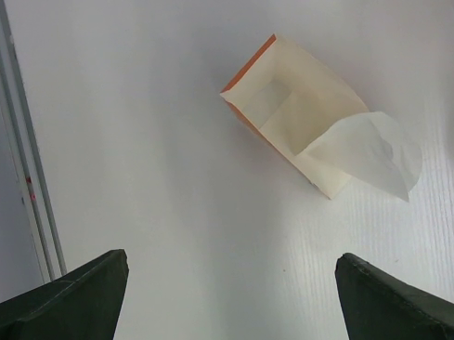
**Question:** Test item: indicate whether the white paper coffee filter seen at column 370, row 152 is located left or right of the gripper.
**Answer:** My answer: right.

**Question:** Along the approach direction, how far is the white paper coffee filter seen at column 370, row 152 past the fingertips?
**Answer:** About 0.138 m.

